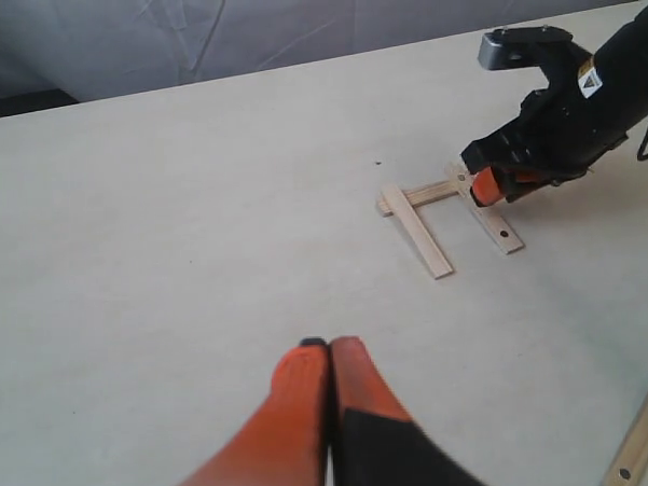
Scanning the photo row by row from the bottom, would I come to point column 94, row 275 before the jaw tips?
No.
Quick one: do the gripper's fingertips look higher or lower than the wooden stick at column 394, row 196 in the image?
Lower.
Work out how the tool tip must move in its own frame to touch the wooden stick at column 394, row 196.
6.7 cm to the right; 8.1 cm down; 41.6 cm forward.
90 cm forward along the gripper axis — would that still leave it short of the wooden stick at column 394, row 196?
No.
